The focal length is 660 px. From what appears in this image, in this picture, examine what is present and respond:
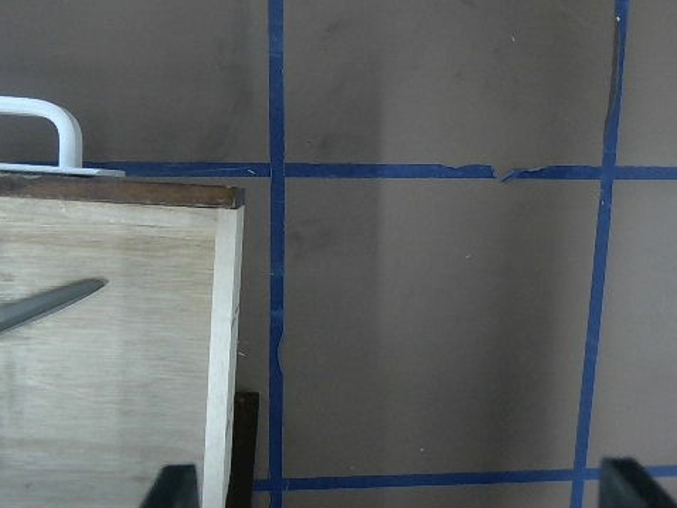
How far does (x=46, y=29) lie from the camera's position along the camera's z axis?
0.428 m

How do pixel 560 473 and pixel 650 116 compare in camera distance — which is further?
pixel 560 473

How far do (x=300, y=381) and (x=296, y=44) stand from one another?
244mm

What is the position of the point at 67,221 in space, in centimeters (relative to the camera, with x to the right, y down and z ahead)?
(-14.2, -1.7, 34.5)

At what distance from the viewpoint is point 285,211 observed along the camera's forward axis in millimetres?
468

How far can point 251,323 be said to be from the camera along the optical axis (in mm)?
483

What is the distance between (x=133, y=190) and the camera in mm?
282

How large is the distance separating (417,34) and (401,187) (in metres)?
0.106

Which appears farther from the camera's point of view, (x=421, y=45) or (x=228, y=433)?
(x=421, y=45)

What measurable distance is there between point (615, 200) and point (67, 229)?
1.234 ft

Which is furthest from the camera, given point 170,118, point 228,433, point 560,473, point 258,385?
point 560,473

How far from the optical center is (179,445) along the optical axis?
0.372m

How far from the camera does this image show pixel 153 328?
0.360 m

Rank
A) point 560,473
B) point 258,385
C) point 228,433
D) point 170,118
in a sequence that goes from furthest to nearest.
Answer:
point 560,473 > point 258,385 > point 170,118 > point 228,433

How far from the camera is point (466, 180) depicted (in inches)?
18.63

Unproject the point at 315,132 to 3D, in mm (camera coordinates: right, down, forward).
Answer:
(-16, -85, 457)

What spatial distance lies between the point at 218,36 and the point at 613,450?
44.0cm

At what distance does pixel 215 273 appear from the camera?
30.8cm

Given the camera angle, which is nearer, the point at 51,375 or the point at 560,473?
the point at 51,375

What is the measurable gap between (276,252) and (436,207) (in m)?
0.120

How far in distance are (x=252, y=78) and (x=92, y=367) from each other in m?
0.214

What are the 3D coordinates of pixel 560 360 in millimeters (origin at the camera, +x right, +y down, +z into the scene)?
(172, 82, 511)

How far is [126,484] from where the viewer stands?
37.5 centimetres
